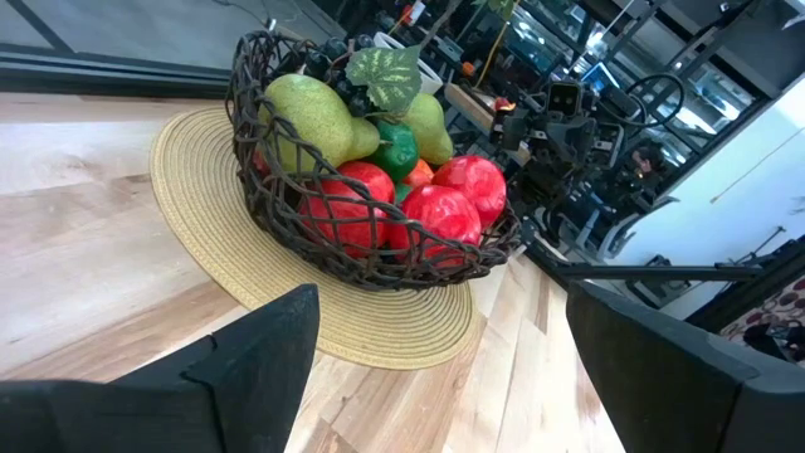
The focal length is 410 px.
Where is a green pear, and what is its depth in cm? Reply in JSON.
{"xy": [365, 131], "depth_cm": 32.1}
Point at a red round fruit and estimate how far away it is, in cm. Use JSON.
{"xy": [468, 174], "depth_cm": 41.4}
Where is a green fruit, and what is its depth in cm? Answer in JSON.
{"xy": [306, 100], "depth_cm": 28.5}
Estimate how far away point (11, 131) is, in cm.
26.8
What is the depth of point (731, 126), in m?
4.985
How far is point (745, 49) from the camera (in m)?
4.868
